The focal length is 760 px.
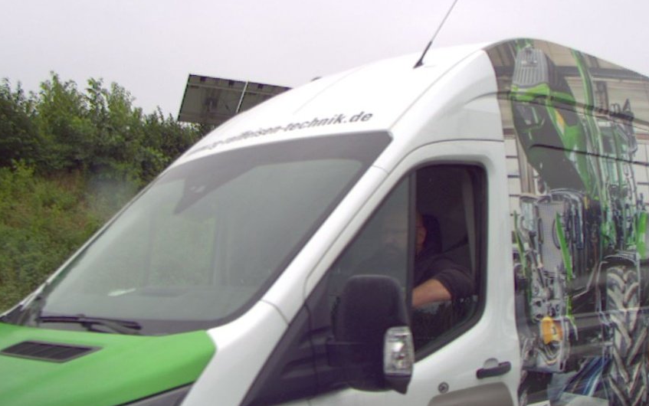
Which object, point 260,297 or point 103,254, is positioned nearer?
point 260,297

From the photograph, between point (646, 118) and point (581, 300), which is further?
point (646, 118)

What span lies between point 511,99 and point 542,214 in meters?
0.50

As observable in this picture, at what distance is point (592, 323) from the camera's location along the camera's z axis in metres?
3.57

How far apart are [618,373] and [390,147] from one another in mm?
1733

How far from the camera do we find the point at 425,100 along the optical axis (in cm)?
321

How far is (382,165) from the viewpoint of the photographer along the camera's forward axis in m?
2.91

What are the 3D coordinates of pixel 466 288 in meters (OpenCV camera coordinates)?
(0.55, 0.32, 2.98)

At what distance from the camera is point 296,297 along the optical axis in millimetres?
2385

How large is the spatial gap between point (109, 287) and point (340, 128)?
143cm

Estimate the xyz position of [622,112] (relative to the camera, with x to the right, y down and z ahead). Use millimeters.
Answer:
(1505, -427, 4046)

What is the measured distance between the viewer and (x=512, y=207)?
329 cm

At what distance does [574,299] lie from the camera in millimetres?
3531

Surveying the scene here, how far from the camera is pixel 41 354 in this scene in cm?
247

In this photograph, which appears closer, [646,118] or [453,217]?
[453,217]

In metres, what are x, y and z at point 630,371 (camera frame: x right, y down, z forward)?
(1.53, 0.81, 3.84)

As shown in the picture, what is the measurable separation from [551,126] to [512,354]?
1013 mm

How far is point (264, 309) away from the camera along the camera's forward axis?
249cm

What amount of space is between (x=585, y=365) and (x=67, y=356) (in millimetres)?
2332

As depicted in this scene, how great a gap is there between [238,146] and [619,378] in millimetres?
2123

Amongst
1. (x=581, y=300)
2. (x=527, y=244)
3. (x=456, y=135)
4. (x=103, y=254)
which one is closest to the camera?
(x=456, y=135)

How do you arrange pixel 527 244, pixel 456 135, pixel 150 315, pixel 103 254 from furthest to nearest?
pixel 103 254, pixel 527 244, pixel 456 135, pixel 150 315

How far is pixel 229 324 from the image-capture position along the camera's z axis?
247cm
